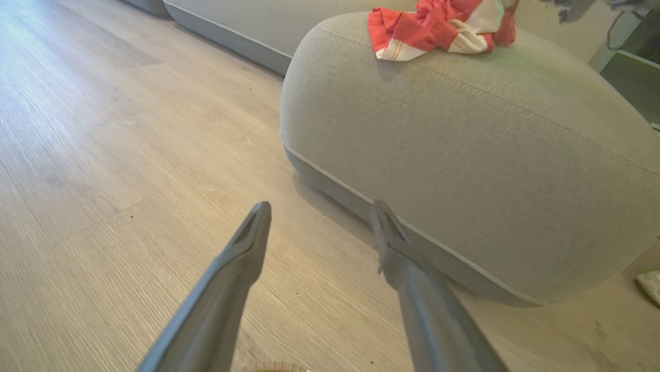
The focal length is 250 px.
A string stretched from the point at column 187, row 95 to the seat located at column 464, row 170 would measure 85 centimeters.
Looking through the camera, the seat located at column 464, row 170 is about 33 centimeters away.
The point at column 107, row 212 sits 46 centimeters from the camera.
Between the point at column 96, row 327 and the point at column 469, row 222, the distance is 54 centimeters.
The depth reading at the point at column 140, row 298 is 37 centimeters.
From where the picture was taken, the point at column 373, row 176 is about 42 centimeters away.
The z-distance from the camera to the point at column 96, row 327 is 33 centimeters.
